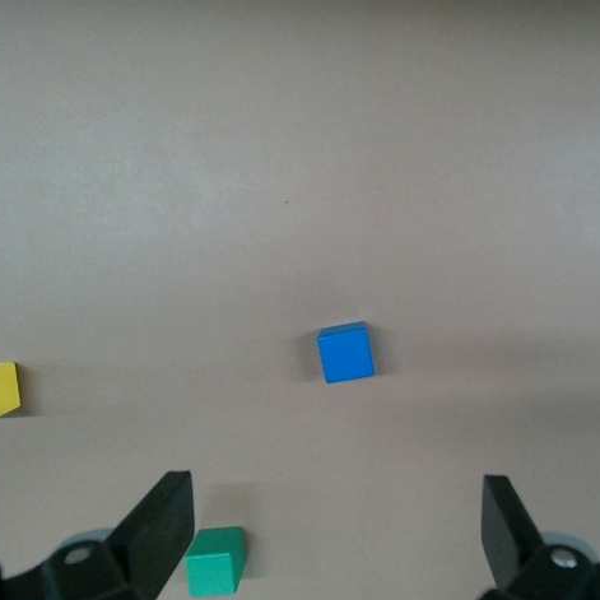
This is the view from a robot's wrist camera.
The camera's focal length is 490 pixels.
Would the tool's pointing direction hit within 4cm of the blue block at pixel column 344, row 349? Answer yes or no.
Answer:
yes
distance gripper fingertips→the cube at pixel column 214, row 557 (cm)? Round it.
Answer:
44cm
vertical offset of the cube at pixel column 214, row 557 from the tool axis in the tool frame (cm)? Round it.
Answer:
24cm down
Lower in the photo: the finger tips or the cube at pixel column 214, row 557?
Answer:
the cube at pixel column 214, row 557
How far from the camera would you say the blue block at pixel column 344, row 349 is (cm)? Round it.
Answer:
49cm
